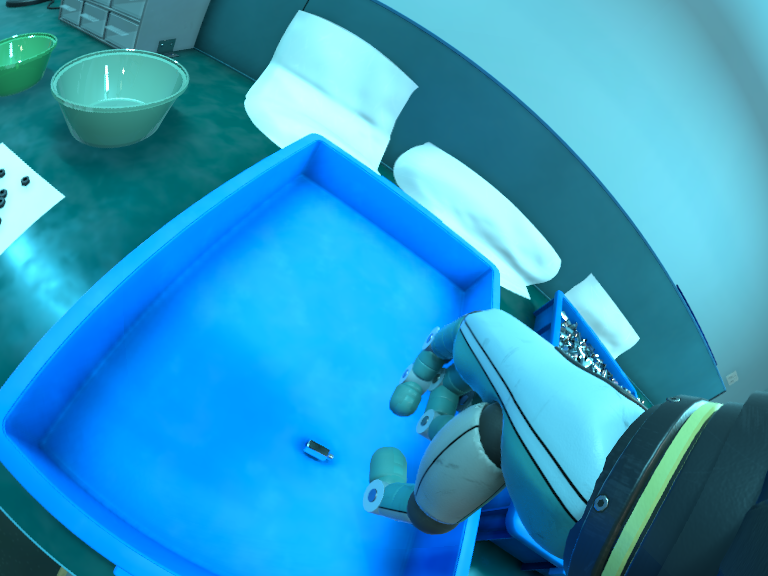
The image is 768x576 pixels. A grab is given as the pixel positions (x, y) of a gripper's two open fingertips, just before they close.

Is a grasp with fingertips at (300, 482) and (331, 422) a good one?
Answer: Yes

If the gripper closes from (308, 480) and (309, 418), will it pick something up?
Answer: Yes

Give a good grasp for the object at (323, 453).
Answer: [[305, 471], [327, 435]]

